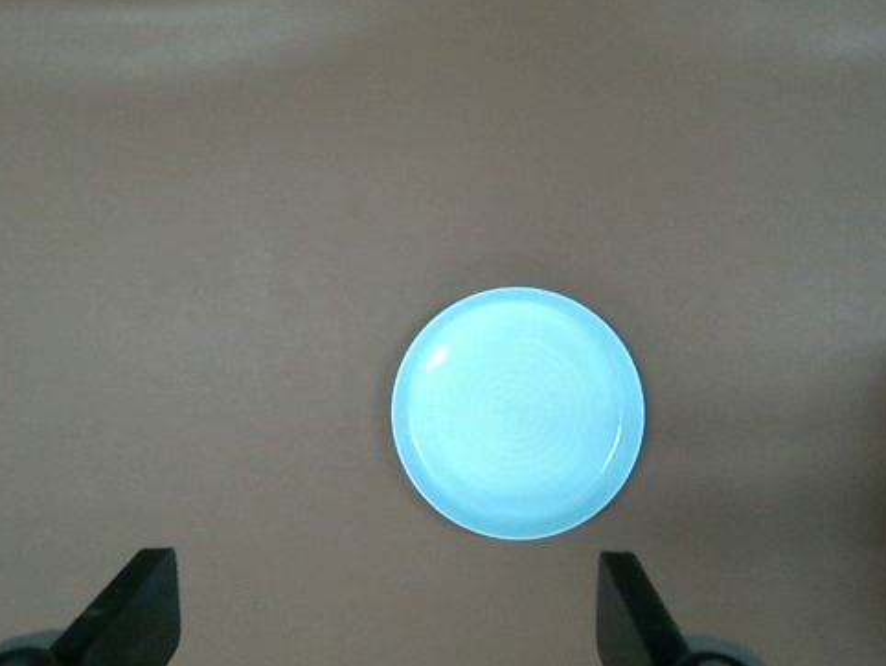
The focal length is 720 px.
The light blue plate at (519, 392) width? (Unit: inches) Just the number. 7.3
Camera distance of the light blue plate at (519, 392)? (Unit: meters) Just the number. 0.540
